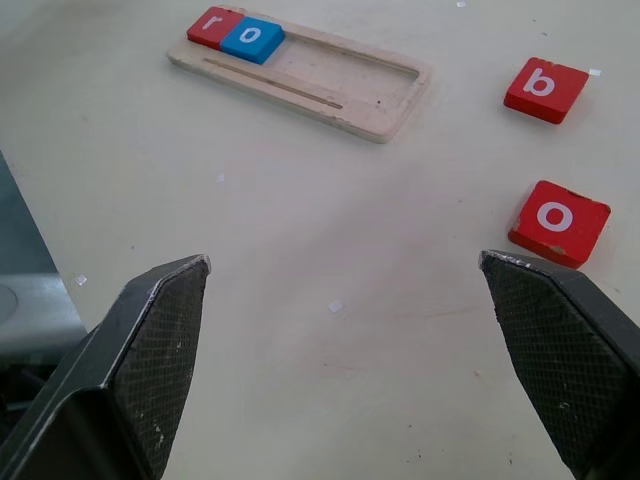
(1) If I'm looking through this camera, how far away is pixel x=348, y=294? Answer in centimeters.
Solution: 17.6 centimeters
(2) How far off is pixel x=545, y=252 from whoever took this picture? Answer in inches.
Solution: 6.5 inches
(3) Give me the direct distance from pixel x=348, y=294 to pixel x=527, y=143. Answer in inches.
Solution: 4.6 inches
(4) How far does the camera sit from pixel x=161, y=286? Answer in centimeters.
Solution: 7.4 centimeters
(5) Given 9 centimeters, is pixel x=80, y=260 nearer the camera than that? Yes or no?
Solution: No
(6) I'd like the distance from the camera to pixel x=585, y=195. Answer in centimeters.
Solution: 17.6 centimeters
